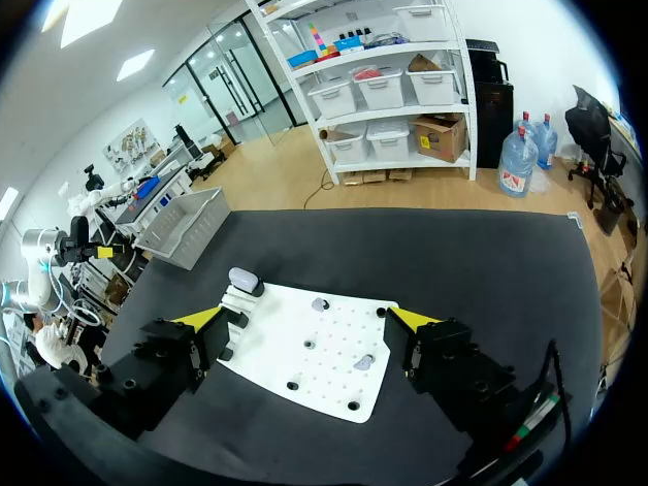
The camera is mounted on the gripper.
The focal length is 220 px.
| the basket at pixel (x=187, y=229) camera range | 446 mm |
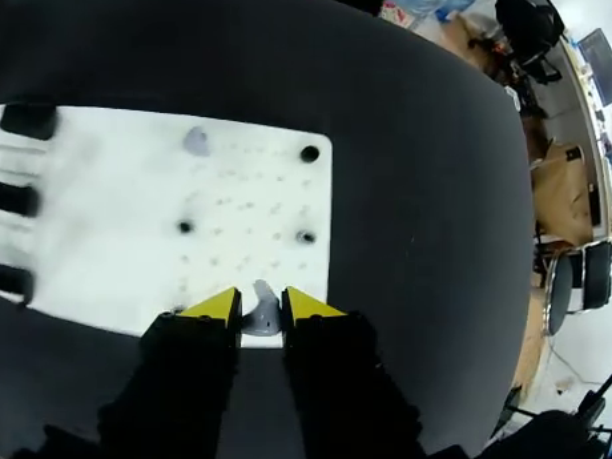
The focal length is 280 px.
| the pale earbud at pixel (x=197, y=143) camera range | 145 mm |
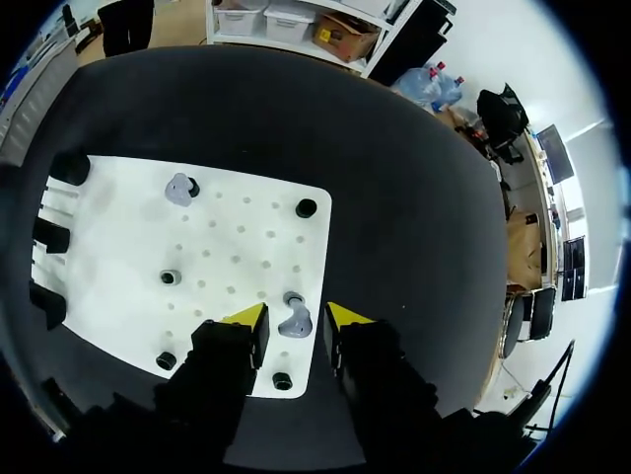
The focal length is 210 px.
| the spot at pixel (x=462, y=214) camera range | 198 mm |
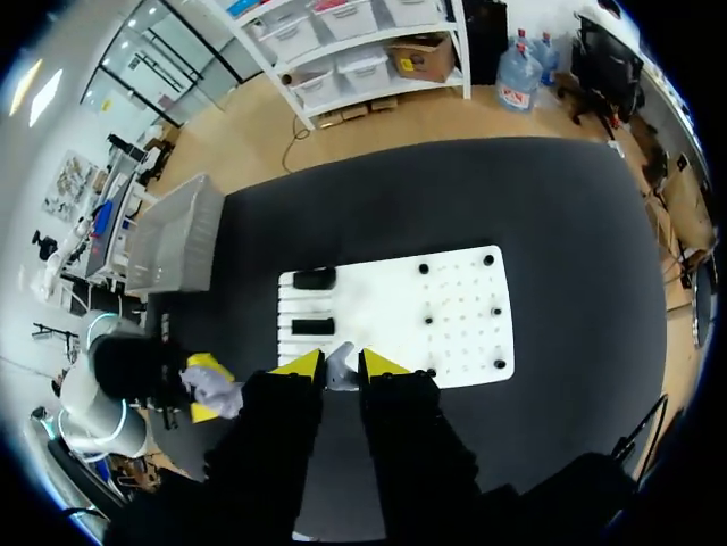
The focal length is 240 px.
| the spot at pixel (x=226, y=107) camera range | 2280 mm |
